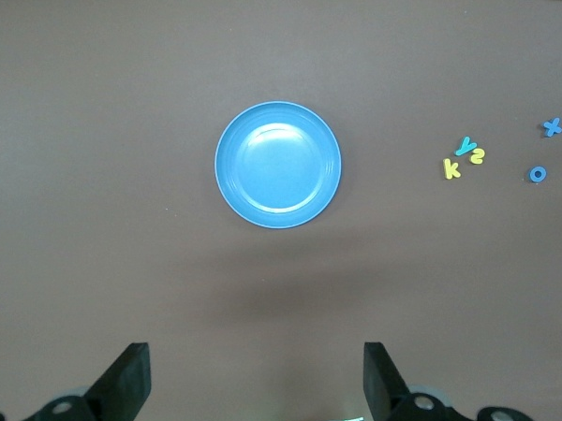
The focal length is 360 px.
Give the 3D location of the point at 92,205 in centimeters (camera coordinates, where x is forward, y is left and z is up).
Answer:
(60.4, 31.6, 0.9)

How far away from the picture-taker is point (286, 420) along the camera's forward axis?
2.163 feet

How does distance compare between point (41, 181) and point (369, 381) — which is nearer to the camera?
point (369, 381)

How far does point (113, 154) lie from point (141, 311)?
0.892ft

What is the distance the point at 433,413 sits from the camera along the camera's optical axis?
0.10 metres

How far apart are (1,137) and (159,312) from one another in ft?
1.27

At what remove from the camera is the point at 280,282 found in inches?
24.29

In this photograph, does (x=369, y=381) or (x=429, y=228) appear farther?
(x=429, y=228)

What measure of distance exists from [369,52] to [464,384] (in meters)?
0.59

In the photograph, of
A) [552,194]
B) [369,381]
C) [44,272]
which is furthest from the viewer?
[44,272]

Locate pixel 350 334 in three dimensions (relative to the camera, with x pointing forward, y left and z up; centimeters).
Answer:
(62.9, -12.1, -21.6)

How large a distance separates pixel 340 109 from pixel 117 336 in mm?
546

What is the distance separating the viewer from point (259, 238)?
23.87 inches

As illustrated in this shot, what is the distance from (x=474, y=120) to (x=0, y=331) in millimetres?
887

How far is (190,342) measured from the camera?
638 mm

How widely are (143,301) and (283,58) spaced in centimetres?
46.8

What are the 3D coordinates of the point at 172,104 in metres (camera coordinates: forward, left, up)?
(0.575, 0.171, 0.168)

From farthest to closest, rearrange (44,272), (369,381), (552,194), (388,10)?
1. (44,272)
2. (552,194)
3. (388,10)
4. (369,381)

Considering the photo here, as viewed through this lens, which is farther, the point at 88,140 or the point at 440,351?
the point at 440,351

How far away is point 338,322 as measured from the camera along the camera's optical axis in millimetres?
626

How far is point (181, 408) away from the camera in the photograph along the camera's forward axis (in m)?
0.66

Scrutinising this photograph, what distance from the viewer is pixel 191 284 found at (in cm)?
62.1

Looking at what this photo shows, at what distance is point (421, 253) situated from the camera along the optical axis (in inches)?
23.77
